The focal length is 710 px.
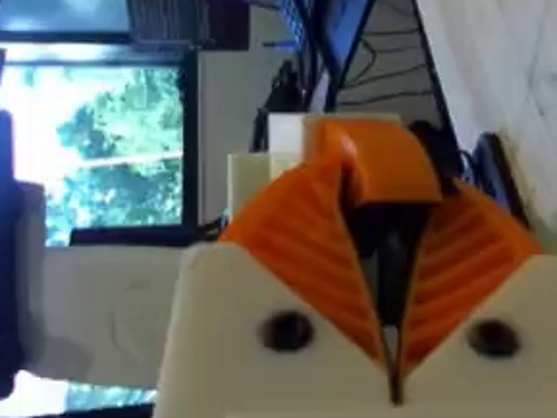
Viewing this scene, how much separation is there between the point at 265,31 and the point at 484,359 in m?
2.381

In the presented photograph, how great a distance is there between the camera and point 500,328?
5.52 inches

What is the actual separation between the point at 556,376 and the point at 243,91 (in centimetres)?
297.1

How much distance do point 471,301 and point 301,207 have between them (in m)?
0.048

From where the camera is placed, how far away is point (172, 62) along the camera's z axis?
3.481 m

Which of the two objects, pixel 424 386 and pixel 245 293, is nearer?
pixel 424 386

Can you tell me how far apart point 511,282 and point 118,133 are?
3384mm

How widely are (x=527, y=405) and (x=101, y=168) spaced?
3380mm

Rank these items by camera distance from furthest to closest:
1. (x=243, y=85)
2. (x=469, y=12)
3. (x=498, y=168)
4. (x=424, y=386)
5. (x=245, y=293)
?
(x=243, y=85) > (x=469, y=12) > (x=498, y=168) > (x=245, y=293) > (x=424, y=386)

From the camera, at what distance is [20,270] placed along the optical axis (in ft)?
1.067

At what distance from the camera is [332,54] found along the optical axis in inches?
46.48

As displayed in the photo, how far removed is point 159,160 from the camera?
3404mm

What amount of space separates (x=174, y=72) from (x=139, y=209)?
0.688 metres

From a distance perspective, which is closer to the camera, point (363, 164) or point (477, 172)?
point (363, 164)

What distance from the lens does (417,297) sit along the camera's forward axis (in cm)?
15.9

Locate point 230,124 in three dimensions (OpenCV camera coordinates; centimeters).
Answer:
(-20.0, -36.4, 304.2)

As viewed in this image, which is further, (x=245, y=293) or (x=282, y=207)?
(x=282, y=207)

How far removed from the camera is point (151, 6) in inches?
83.50

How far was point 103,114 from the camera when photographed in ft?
11.267

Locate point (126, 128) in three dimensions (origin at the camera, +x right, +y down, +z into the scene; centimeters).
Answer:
(-70.4, -38.7, 342.8)

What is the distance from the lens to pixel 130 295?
32.5 cm

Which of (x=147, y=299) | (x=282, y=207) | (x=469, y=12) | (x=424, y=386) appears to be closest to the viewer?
(x=424, y=386)

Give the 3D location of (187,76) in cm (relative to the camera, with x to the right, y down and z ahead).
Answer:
(-40.9, -61.2, 327.8)
